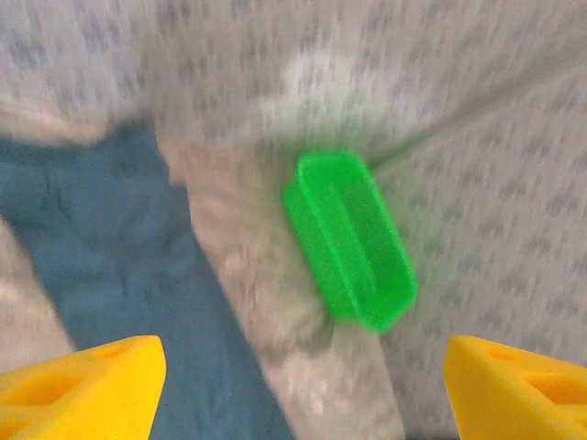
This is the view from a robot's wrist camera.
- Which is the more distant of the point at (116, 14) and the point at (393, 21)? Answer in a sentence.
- In terms of distance to the camera, between the point at (116, 14) and the point at (393, 21) the larger belongs to the point at (393, 21).
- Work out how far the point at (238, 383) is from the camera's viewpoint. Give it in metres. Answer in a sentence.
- From the lens, the point at (238, 383) is about 0.54 m away.
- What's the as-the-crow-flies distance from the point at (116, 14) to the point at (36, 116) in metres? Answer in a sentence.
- Going straight from the point at (116, 14) to the point at (36, 116) covers 0.20 m.
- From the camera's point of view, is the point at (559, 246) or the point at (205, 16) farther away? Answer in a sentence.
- Depth comparison of the point at (205, 16) and the point at (559, 246): the farther is the point at (559, 246).
